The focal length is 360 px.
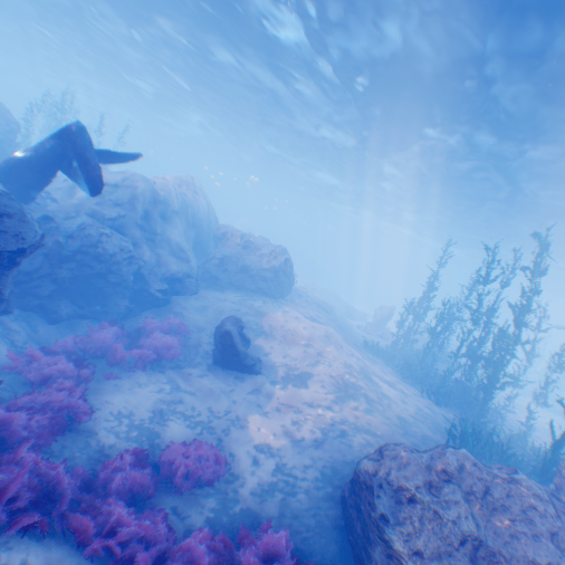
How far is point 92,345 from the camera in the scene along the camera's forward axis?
11.5 metres

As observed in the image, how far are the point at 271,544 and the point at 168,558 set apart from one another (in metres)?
1.75

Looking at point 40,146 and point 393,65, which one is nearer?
point 40,146

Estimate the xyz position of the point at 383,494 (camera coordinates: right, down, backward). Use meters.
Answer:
(1.83, 3.80, -6.34)

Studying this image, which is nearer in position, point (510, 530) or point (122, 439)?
point (510, 530)

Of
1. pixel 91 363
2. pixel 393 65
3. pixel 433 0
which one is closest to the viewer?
pixel 91 363

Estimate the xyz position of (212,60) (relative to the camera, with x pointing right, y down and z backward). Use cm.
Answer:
(-435, -1405, -2284)

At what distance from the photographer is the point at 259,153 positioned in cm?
4069

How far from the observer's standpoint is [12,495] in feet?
17.3

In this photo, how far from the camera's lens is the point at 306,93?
21519 millimetres

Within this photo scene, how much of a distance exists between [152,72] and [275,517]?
33055 millimetres

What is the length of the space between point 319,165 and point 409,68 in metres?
20.2

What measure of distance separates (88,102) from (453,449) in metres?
64.9

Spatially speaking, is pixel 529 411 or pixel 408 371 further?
pixel 408 371

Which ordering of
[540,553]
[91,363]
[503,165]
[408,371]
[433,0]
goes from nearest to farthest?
[540,553] < [91,363] < [433,0] < [408,371] < [503,165]

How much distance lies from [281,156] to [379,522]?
3645cm

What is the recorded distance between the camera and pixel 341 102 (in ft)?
68.0

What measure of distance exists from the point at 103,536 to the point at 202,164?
67404mm

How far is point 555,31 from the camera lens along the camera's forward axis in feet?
34.5

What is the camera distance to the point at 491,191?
77.3 ft

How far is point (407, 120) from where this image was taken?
19392 millimetres

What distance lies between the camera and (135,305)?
588 inches

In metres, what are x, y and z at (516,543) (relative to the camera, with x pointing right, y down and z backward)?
(4.15, 4.61, -6.13)
